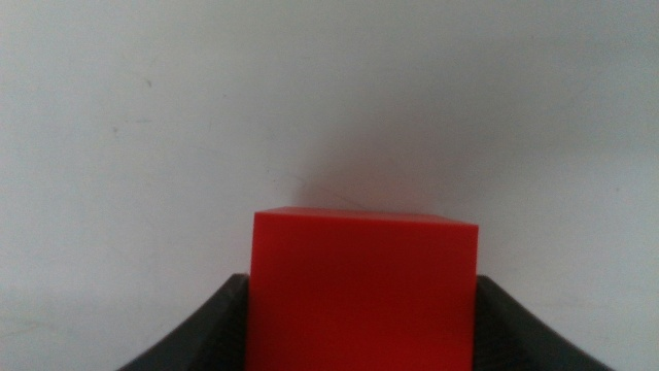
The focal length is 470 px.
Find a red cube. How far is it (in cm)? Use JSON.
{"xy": [362, 279], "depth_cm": 10.6}
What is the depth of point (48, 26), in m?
0.163
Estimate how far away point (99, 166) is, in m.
0.165
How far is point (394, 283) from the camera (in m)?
0.105
